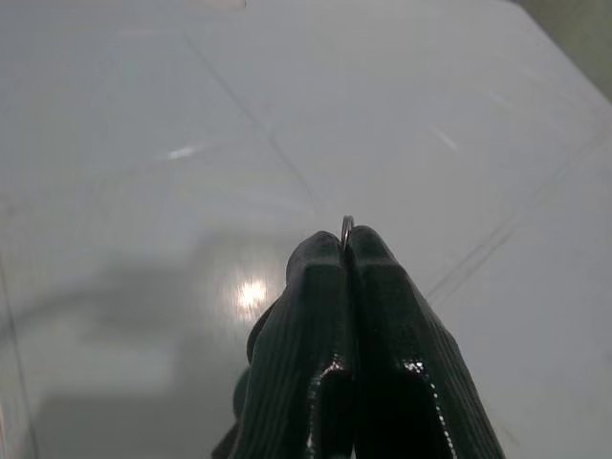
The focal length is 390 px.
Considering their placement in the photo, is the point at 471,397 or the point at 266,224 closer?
the point at 471,397

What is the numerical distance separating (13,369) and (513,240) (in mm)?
207

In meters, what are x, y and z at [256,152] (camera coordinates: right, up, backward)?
(-0.022, 0.032, -0.180)

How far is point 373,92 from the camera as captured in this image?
258 millimetres

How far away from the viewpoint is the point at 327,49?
0.290 meters

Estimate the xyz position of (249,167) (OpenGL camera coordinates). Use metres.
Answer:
(-0.024, 0.024, -0.171)

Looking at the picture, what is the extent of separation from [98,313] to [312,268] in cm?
8.6

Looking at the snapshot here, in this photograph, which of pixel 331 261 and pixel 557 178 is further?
pixel 557 178

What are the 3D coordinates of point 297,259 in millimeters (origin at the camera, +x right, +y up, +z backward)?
(-1, -8, -82)

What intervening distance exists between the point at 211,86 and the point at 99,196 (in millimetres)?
98

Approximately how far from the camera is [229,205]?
0.153 meters

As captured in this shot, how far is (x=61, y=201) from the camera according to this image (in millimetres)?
134

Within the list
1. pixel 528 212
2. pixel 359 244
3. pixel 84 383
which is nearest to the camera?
pixel 359 244

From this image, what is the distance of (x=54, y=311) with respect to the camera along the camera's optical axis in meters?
0.119

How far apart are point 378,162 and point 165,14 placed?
0.588 feet

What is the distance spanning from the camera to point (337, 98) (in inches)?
9.35

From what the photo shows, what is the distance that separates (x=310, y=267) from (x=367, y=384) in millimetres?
22

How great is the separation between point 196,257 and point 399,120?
158 millimetres

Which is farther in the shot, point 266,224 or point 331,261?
point 266,224

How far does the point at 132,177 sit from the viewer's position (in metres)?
0.149

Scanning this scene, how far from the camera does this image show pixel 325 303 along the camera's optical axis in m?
0.065

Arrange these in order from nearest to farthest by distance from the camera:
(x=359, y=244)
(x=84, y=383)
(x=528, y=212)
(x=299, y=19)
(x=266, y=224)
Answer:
(x=359, y=244) → (x=84, y=383) → (x=266, y=224) → (x=528, y=212) → (x=299, y=19)

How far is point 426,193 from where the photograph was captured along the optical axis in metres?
0.195
